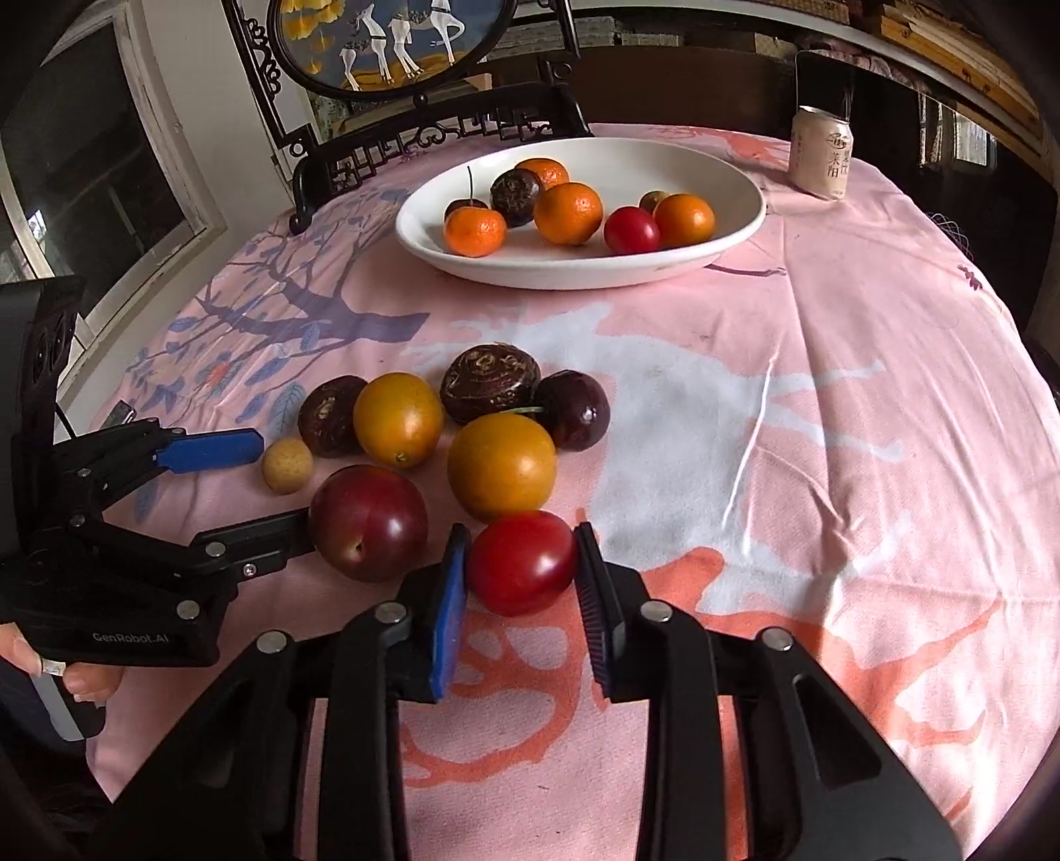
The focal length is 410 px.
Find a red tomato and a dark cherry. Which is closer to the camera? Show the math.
Red tomato: at (522, 561), depth ≈ 10.1 cm
Dark cherry: at (575, 409), depth ≈ 14.0 cm
Compare the depths: 10.1 < 14.0
Closer: red tomato
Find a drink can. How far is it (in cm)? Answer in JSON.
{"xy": [820, 154], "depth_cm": 23.4}
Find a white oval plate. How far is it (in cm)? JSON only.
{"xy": [729, 236], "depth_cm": 16.8}
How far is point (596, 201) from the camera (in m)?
0.207
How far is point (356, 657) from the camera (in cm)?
6.1
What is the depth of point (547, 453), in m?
0.128
